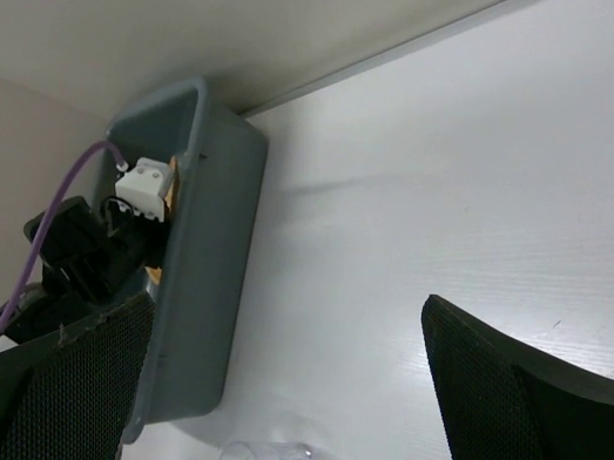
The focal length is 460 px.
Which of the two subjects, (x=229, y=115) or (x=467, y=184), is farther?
(x=229, y=115)

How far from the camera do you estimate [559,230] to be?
39.8 cm

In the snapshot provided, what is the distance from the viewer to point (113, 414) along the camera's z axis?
118mm

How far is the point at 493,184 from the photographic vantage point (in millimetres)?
452

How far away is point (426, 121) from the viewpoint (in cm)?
52.9

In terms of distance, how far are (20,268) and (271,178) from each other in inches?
19.51

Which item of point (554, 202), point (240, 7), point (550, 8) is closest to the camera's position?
point (554, 202)

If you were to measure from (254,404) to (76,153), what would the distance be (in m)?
0.612

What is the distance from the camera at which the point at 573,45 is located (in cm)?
43.0

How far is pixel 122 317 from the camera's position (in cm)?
12.4

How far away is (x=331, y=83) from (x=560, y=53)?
1.013 feet

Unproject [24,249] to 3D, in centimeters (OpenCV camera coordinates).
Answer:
(-51.2, 3.5, 82.2)

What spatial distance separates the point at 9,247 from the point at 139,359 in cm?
82.5

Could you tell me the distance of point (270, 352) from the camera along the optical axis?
0.620m

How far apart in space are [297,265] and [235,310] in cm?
13.1

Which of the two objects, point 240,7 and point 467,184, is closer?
point 467,184

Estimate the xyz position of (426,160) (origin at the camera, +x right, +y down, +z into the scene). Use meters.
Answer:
(0.133, -0.077, 0.516)

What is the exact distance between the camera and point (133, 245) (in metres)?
0.550

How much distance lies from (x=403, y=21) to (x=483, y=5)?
0.312ft

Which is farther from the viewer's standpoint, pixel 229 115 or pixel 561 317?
pixel 229 115

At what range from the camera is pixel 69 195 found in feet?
2.916

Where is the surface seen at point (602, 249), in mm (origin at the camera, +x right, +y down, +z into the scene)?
(240, 16, 371)

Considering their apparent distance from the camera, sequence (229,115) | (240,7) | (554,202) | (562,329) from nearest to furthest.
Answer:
(562,329)
(554,202)
(240,7)
(229,115)
